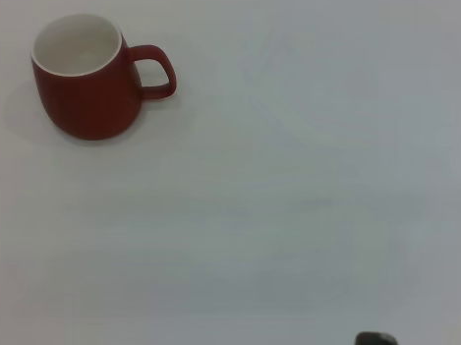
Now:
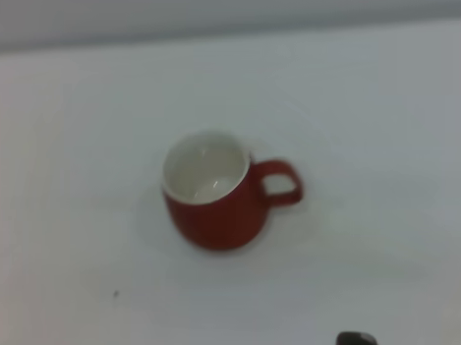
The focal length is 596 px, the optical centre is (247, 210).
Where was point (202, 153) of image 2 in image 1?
[76, 45]
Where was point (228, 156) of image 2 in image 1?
[102, 48]
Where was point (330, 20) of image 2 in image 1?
out of view
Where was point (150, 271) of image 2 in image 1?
[22, 159]
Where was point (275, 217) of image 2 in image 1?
[148, 111]
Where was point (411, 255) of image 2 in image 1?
[270, 140]
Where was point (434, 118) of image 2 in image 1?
[294, 31]
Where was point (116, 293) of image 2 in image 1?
out of view
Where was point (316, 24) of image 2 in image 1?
out of view
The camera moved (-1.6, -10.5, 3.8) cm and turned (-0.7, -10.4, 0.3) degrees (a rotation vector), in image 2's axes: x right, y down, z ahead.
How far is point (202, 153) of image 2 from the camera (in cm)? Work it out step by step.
Match in image 1: (76, 45)
Lens distortion: small
Corrected for the turn = (76, 45) rotated by (0.7, 10.4, -0.3) degrees = (187, 44)
Disparity in y = 44 - 153 = -109 px
Pixels from centre = 44 - 210 = -166 px
Depth = (focal length × move down - pixels from centre × move ahead) / disparity = (596 × (-10.5) - (-166) × 3.8) / (-109) = (-6258 - (-630.8)) / (-109) = -5627.2 / (-109) = 51.6 cm
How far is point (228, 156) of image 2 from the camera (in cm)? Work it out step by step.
Match in image 1: (102, 48)
Lens distortion: small
Corrected for the turn = (102, 48) rotated by (0.7, 10.4, -0.3) degrees = (212, 45)
Disparity in y = 45 - 156 = -111 px
Pixels from centre = 45 - 210 = -165 px
Depth = (focal length × move down - pixels from centre × move ahead) / disparity = (596 × (-10.5) - (-165) × 3.8) / (-111) = (-6258 - (-627)) / (-111) = -5631 / (-111) = 50.7 cm
